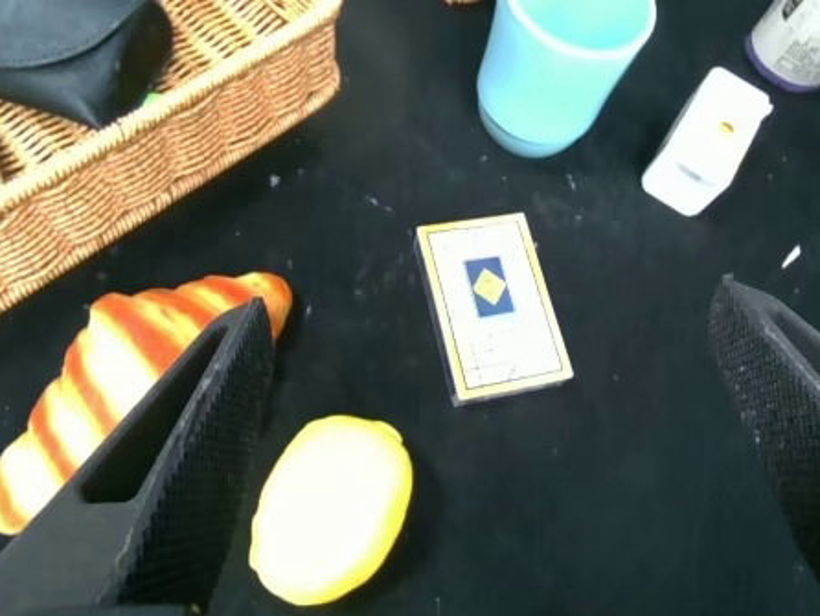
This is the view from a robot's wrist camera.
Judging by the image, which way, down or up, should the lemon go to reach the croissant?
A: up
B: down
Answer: A
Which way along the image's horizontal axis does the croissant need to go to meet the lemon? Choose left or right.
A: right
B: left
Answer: A
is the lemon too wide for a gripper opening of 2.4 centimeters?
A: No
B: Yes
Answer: B
